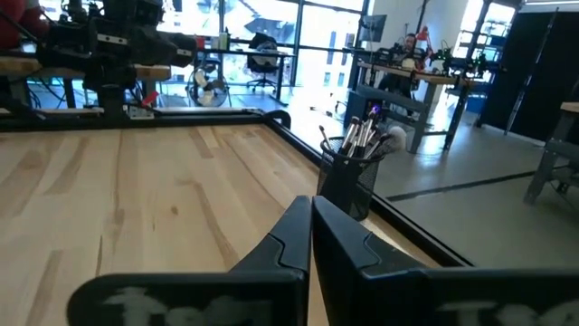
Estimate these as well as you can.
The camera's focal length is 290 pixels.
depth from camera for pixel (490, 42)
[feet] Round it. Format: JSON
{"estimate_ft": 14}
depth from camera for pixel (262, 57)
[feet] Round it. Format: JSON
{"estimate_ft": 15}
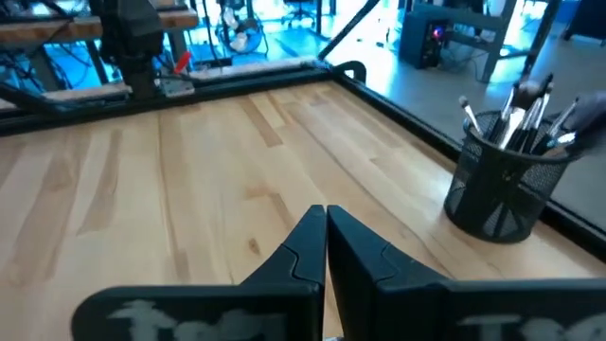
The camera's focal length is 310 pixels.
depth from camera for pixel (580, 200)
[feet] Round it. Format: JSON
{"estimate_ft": 5}
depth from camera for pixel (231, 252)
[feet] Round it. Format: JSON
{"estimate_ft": 1}
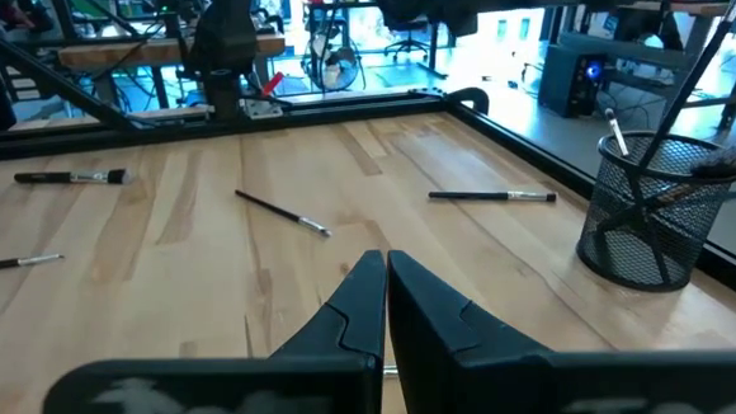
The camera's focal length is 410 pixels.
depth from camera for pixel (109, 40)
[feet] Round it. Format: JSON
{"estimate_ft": 5}
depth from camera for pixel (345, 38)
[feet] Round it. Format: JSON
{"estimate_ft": 12}
